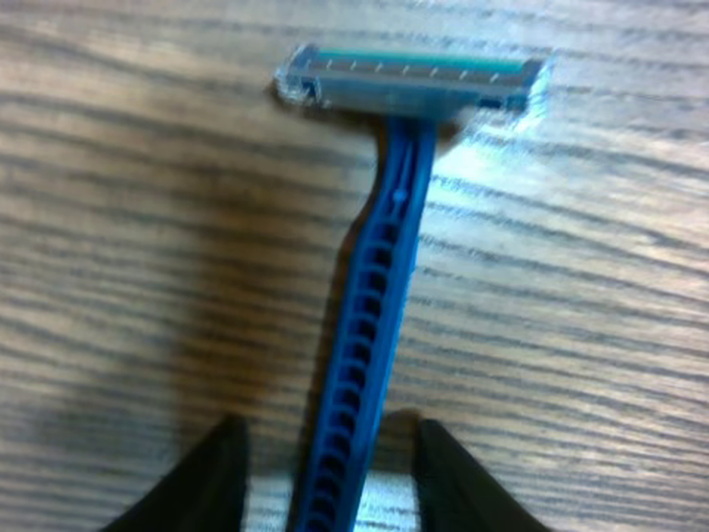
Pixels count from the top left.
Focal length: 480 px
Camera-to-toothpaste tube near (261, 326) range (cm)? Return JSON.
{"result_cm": null}
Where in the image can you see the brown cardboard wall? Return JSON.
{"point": null}
The spot at (361, 418) is how far from the camera (cm)? Return JSON.
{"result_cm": 9.6}
I'd like the distance from the camera to the blue razor near (393, 207). Report lengths in cm. Return JSON.
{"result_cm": 9.3}
